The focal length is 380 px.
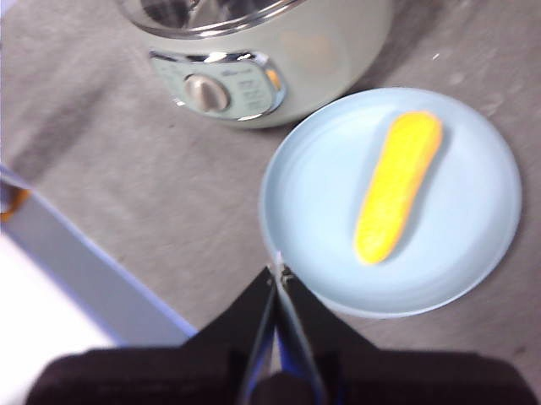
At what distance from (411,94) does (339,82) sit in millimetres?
65

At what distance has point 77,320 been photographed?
370 millimetres

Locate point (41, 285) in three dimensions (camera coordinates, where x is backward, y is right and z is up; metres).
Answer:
(-0.400, -0.246, -0.088)

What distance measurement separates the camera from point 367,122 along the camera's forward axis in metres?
0.359

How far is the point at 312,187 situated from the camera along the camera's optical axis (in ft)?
1.153

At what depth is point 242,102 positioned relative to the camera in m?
0.329

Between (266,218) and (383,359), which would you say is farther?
(266,218)

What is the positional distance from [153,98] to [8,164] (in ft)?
0.680

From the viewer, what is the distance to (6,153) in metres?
0.497

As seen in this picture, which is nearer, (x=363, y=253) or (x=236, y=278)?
(x=363, y=253)

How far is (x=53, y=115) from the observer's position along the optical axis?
0.505 meters

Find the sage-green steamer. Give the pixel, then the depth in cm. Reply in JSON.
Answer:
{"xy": [254, 51], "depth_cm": 29.1}

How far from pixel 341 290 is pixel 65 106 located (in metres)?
0.434

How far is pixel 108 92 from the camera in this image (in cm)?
49.4

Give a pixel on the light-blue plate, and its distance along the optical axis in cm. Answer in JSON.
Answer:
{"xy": [321, 186], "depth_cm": 34.9}

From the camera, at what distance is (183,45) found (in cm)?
29.7

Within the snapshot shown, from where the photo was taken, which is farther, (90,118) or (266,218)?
(90,118)

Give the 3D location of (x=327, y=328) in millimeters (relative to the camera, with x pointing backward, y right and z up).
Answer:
(-88, 12, -29)

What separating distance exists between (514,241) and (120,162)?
0.394m

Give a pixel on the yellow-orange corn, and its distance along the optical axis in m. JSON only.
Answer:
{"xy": [397, 186], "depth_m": 0.290}
